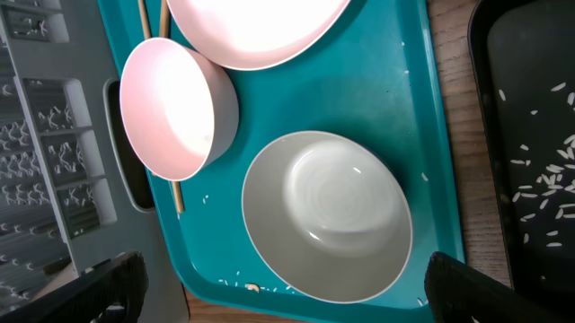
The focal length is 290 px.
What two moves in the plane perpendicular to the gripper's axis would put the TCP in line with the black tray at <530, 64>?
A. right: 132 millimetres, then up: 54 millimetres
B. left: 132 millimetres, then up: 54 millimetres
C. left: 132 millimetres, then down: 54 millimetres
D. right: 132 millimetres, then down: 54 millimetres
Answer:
A. right: 132 millimetres, then up: 54 millimetres
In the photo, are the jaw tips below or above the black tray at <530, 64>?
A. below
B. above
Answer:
A. below
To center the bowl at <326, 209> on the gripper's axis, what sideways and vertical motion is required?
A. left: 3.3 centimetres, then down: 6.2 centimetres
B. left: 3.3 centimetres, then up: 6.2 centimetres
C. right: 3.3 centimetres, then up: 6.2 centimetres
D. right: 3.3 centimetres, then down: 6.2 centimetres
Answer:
D. right: 3.3 centimetres, then down: 6.2 centimetres
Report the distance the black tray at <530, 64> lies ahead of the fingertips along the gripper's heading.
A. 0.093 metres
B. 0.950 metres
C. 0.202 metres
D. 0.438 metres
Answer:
A. 0.093 metres
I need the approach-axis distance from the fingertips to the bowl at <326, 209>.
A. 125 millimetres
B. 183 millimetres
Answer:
A. 125 millimetres
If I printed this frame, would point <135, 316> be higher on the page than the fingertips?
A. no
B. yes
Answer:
A. no
